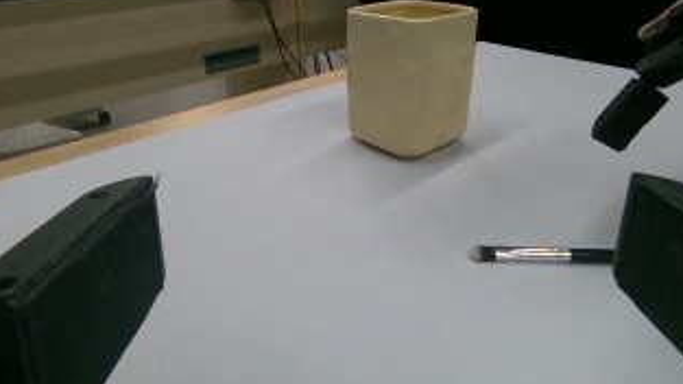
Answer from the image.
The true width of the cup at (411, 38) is 98 millimetres.
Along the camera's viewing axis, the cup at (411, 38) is 326 millimetres out.
